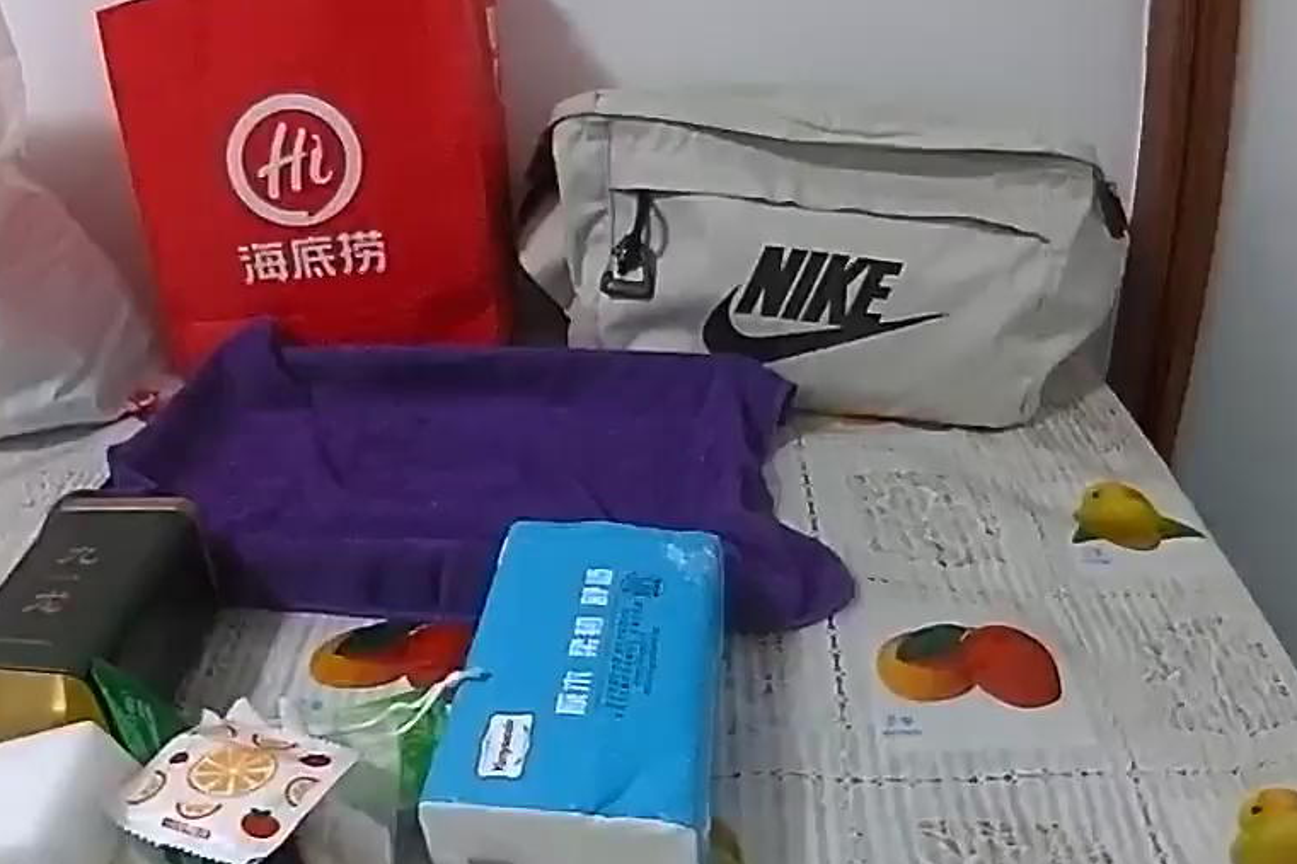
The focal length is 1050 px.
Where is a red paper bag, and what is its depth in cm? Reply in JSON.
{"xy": [309, 121], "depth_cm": 57.4}
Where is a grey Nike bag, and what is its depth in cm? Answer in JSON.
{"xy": [897, 259], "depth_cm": 55.6}
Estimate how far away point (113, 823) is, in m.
0.301
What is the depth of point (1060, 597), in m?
0.460
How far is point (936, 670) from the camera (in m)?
0.425
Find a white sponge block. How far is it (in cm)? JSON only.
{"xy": [24, 806], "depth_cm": 29.1}
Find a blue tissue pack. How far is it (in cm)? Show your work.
Location: (564, 798)
Edges: (448, 711), (715, 729)
Span in the image = sqrt((715 - 448)^2 + (729 - 711)^2) = 268 px
Real span: about 8.8 cm
Distance from the camera = focal length * real span / span in the image = 1050 * 8.8 / 268 = 34.5 cm
